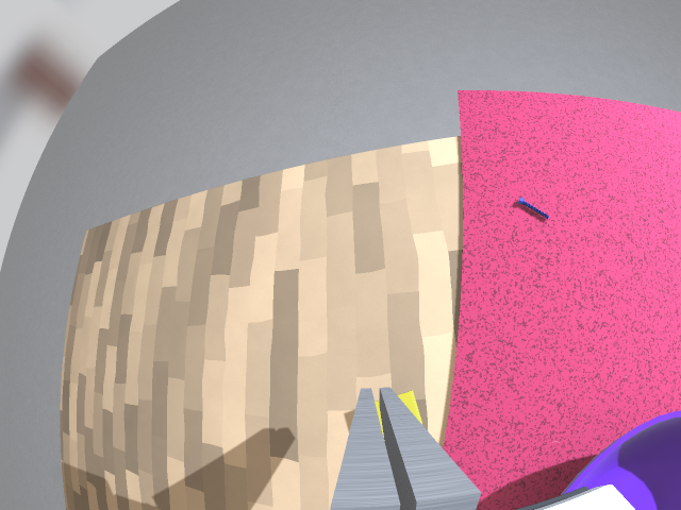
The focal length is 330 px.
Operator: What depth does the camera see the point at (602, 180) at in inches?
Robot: Close to 6.8 inches.
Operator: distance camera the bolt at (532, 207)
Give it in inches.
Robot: The bolt at (532, 207) sits about 7.1 inches away.
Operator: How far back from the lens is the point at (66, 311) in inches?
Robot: Roughly 61.5 inches.
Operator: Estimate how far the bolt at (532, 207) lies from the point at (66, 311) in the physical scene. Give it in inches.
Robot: 91.2 inches or so.
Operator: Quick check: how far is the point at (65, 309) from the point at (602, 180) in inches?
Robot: Estimated: 94.2 inches.
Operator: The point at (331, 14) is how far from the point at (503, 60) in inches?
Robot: roughly 45.0 inches
